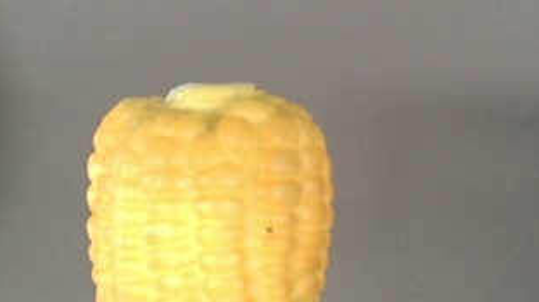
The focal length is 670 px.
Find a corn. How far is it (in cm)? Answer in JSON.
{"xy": [209, 176], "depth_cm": 11.8}
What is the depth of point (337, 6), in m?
0.414
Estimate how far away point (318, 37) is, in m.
0.419
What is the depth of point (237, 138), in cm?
12.1
